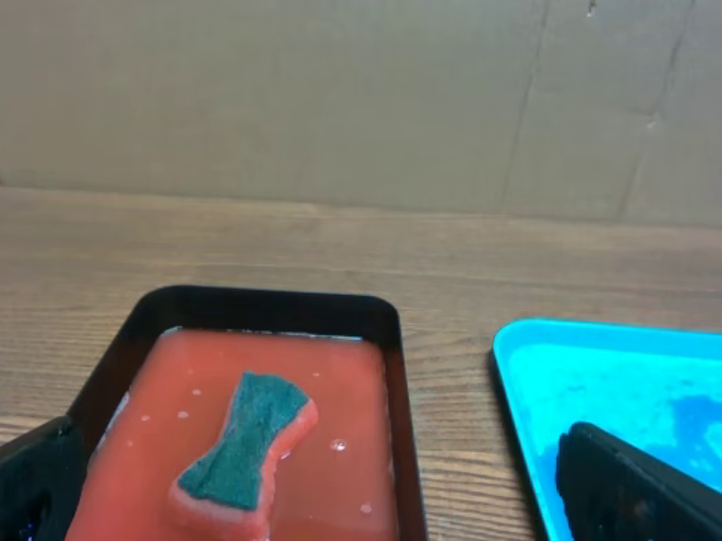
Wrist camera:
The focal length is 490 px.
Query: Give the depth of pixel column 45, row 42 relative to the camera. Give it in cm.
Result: 53.6cm.
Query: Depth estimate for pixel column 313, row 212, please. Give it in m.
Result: 0.594m.
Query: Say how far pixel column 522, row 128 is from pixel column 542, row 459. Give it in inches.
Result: 15.8in.
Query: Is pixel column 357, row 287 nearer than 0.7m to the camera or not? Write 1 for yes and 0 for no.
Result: 1
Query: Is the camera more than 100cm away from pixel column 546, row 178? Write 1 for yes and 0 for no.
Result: 0
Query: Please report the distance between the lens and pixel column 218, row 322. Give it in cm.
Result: 36.9cm.
